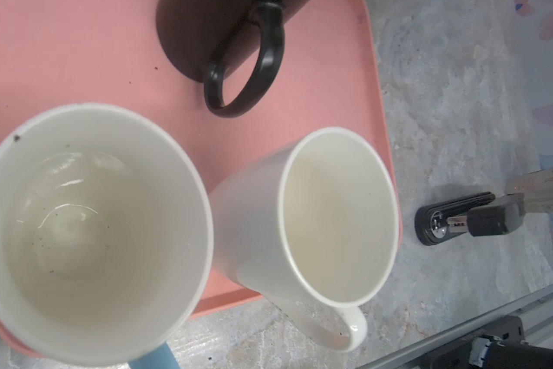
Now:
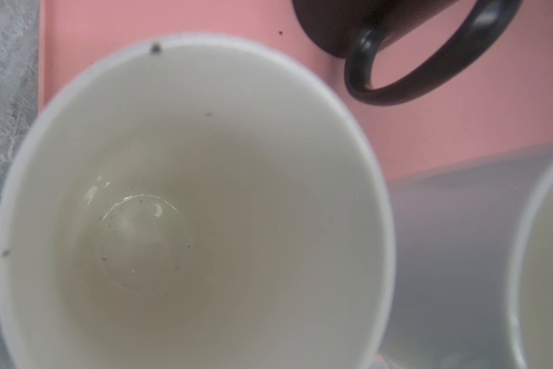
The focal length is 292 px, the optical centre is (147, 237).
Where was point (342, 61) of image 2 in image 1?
[202, 85]
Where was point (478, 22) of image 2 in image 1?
[264, 62]
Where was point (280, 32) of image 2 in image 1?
[155, 68]
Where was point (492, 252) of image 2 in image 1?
[271, 205]
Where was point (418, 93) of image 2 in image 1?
[245, 109]
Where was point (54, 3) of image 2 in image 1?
out of view
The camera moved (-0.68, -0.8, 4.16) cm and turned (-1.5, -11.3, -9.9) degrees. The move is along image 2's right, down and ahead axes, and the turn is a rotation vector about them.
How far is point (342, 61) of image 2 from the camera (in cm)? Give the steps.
Same point in image 1: (202, 85)
Lens distortion: small, but non-square pixels can throw off triangulation
Depth by eye ≈ 17.9 cm
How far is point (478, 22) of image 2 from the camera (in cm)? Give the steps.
Same point in image 1: (264, 62)
Lens distortion: small, but non-square pixels can throw off triangulation
Depth by eye ≈ 10.5 cm
